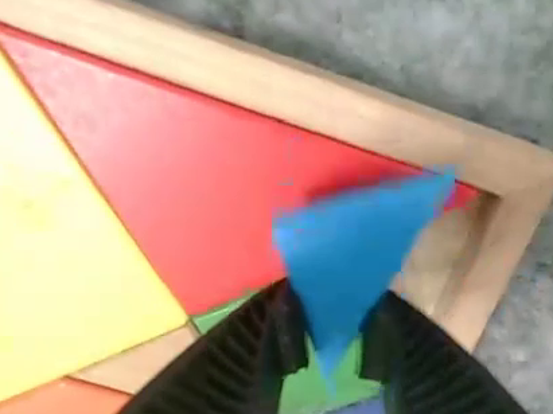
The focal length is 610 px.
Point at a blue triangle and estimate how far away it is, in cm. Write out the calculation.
Position in the image: (354, 247)
Edges: (286, 212), (392, 279)
Size in pixels = sqrt((392 - 286)^2 + (279 - 212)^2) = 125 px
Physical size: about 2.4 cm
Depth = focal length * physical size / size in pixels = 610 * 2.4 / 125 = 11.7 cm
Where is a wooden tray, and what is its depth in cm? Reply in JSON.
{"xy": [520, 174], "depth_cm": 11.9}
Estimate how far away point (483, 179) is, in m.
0.120
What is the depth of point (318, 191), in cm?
12.1
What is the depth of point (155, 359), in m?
0.140
